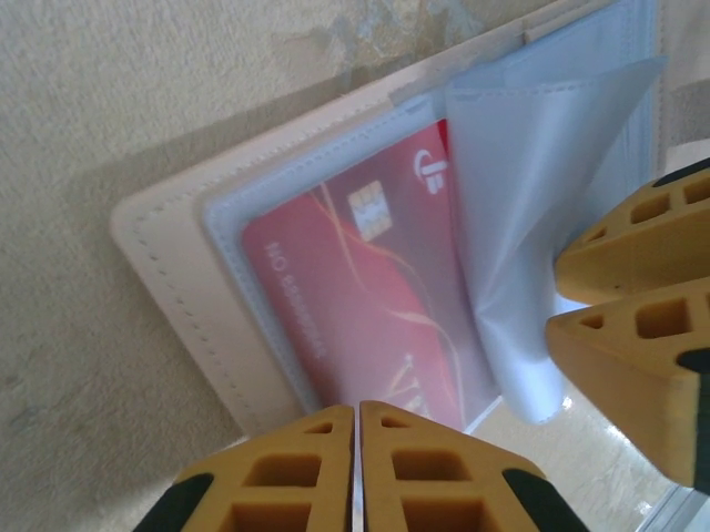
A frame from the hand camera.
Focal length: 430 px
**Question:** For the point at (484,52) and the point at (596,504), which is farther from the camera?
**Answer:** the point at (596,504)

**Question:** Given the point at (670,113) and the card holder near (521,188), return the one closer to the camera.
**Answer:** the card holder near (521,188)

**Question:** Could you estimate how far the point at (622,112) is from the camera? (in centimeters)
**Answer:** about 9.6 centimetres

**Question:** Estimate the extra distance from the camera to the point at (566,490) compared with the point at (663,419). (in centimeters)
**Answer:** about 11.3 centimetres

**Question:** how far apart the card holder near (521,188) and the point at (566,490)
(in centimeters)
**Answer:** about 16.9 centimetres

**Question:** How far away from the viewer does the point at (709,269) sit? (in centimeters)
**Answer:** about 11.0 centimetres

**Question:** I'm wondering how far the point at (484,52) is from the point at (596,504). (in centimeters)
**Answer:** about 23.0 centimetres

